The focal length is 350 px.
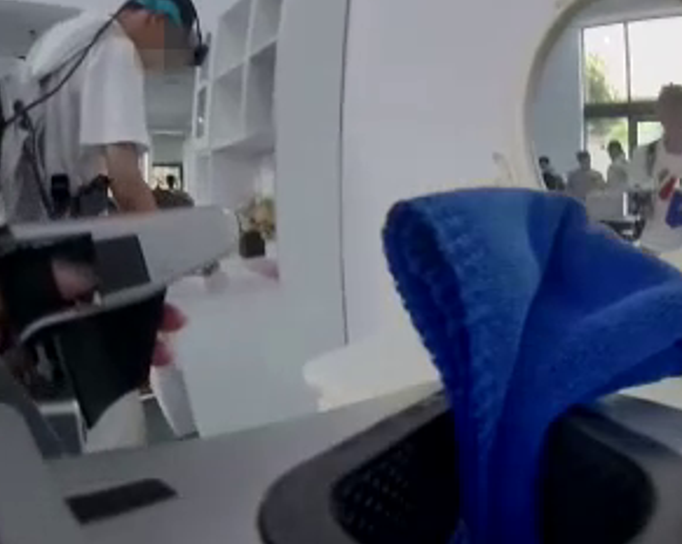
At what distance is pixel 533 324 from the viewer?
8.1 centimetres

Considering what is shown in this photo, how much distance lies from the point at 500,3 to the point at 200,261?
2.905ft

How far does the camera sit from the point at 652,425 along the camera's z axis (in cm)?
5.7

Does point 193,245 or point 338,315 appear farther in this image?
point 338,315

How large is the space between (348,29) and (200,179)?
1.11 meters

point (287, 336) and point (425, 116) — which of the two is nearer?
point (425, 116)

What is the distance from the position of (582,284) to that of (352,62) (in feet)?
4.26

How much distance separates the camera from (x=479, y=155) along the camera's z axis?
0.78 m

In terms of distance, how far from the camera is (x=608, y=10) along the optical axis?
44.3 centimetres

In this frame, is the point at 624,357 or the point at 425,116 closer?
the point at 624,357

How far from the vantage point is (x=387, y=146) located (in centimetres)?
105.9

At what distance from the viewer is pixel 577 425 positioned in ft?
0.22

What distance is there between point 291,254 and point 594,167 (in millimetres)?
978

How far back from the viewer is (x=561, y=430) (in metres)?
0.07

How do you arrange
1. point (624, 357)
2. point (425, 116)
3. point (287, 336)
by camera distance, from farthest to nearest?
point (287, 336)
point (425, 116)
point (624, 357)

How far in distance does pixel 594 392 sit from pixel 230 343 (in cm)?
120.7

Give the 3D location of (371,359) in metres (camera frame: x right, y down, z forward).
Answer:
(0.055, 0.176, 0.728)

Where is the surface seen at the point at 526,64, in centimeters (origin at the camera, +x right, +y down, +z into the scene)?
(37.2, -45.4, 60.5)

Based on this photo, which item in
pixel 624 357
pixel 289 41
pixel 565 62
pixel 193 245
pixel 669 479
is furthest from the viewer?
pixel 289 41

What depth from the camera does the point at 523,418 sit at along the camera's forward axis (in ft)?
0.25

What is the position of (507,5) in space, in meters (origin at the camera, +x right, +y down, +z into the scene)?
(0.342, -0.632, 0.620)

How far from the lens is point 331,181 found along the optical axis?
4.248 feet

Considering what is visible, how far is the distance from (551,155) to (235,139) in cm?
122.7
